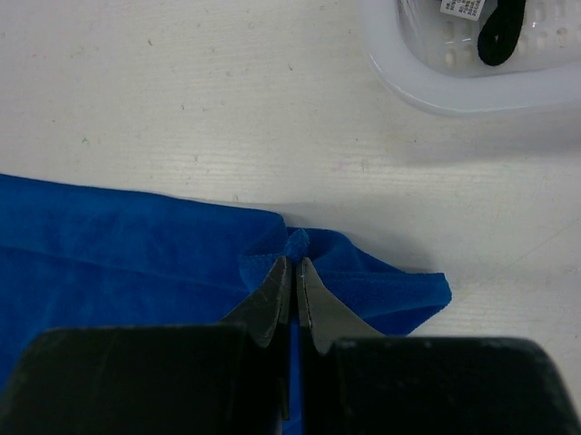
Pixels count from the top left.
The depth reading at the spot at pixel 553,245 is 20.5 cm.
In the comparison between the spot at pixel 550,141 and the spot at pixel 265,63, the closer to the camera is the spot at pixel 550,141.
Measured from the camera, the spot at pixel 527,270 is 20.9 cm away.
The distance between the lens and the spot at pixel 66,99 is 27.2 cm.
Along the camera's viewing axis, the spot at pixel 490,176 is 21.0 cm out.
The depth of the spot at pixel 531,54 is 19.7 cm.
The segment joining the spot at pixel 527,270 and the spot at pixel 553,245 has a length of 2.0 cm.
